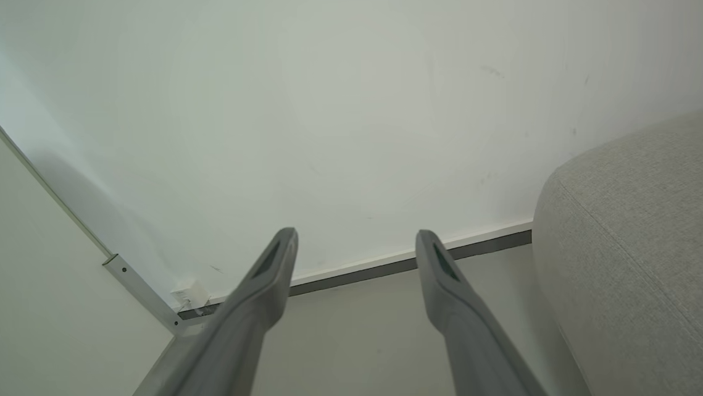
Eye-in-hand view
- Distance of the surface at [252, 24] from the lens in inches? Digits only.
= 24.2
- How far is the surface at [199, 84] from where the picture was taken in inches? Digits only.
= 27.2
- Tell me the distance between the surface at [657, 262] and the surface at [327, 156]. Use inches. Digits only.
= 23.7
- What's farther from the viewpoint: the surface at [657, 262] or the surface at [83, 193]?
= surface at [83, 193]
- What's the distance from my viewpoint to the surface at [497, 16] in inches? Digits only.
= 21.3
- Identify the one closer to the camera: the seat at [657, 269] or the surface at [321, 178].
= seat at [657, 269]
- Compute the depth of the surface at [327, 156] in camera coordinates. Use inches. Digits only.
= 28.5
- What's the 3D distance the surface at [199, 84] to the surface at [83, 193] in inches? Digits only.
= 22.4
